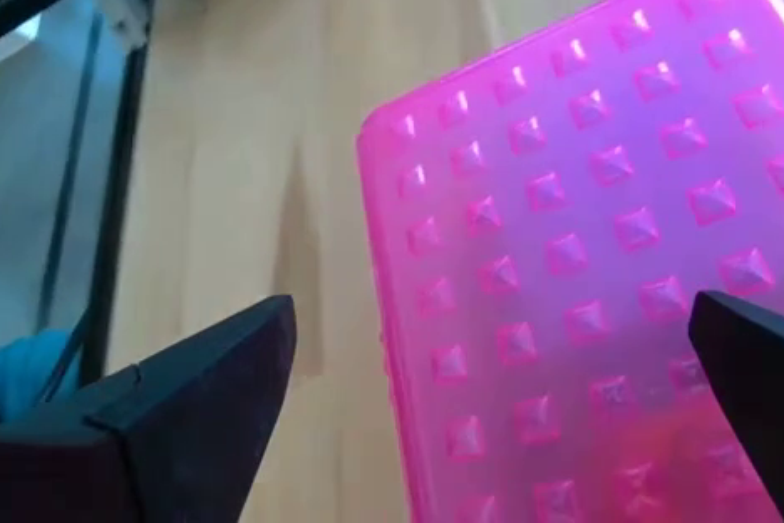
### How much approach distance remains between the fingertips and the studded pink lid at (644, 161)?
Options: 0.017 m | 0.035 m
0.035 m

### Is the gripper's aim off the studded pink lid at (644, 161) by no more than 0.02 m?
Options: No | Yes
No

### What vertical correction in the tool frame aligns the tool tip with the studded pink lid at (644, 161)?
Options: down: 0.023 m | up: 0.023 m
up: 0.023 m

